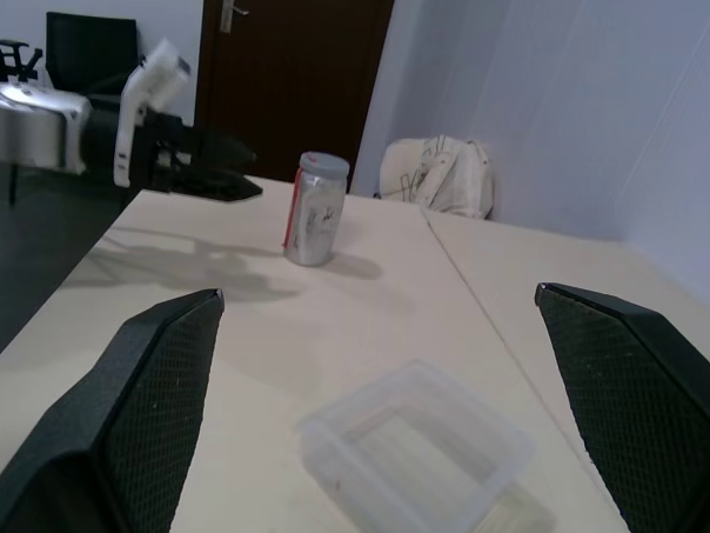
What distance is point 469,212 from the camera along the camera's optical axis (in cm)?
121.5

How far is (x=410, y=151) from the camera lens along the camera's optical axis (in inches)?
61.22

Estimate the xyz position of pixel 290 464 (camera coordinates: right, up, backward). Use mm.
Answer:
(-37, -115, -270)

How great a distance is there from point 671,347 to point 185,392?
0.078m

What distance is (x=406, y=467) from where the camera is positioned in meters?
0.283

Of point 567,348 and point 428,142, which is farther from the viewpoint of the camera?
point 428,142

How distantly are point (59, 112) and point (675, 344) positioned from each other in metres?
0.400

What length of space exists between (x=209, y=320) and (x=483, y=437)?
277mm

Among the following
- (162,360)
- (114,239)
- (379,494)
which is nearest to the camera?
(162,360)

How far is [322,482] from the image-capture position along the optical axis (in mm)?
262

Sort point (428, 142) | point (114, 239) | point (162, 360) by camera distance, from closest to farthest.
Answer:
1. point (162, 360)
2. point (114, 239)
3. point (428, 142)

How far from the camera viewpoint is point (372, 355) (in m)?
0.376

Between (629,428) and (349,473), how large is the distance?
0.210 meters

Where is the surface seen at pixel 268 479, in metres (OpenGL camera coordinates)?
(-0.048, -0.118, -0.258)

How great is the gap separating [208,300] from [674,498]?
84mm

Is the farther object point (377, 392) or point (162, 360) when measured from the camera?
point (377, 392)

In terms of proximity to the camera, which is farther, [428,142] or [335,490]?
[428,142]

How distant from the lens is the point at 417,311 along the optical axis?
1.530ft

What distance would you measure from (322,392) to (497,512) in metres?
0.132

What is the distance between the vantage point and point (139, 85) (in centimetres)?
34.1

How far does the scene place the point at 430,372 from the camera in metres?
0.374

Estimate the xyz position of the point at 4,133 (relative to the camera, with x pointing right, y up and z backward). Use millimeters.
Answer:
(-255, 96, -328)

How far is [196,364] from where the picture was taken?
0.281 ft
